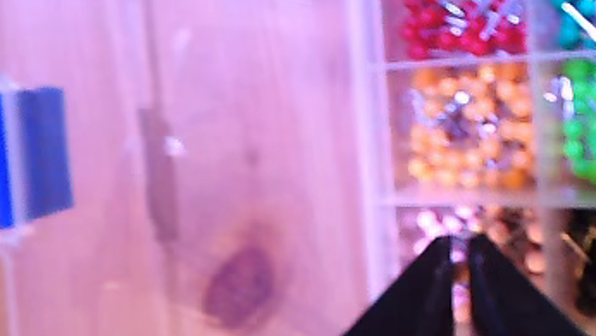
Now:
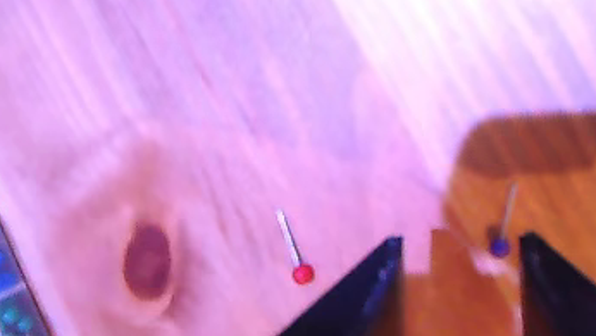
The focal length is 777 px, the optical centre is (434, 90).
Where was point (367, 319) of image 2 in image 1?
on the gripper
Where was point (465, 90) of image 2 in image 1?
out of view
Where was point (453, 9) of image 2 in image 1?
out of view
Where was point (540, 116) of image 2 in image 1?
out of view
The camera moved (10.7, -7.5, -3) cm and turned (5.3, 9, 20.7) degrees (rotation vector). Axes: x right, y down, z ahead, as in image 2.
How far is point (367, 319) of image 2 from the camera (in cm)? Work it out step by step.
In image 1: it moves with the camera, so can't triangulate
Estimated depth ≈ 10.0 cm
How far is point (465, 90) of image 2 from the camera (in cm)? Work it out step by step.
In image 1: out of view, so can't triangulate
Estimated depth ≈ 15.2 cm
